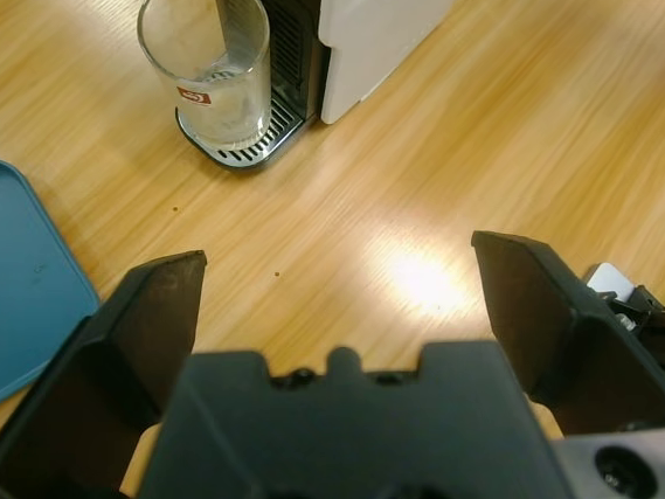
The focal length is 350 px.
distance from camera to pixel x=542, y=397 - 8.3 centimeters
pixel x=352, y=275 camera depth - 29.7 centimeters
nearest to cam (pixel x=201, y=78|pixel x=653, y=193) - Pixel x=201, y=78
pixel x=427, y=295 depth - 30.3 centimeters
pixel x=234, y=64 observed depth - 29.0 centimeters
pixel x=452, y=181 depth (from camera) - 32.9 centimeters
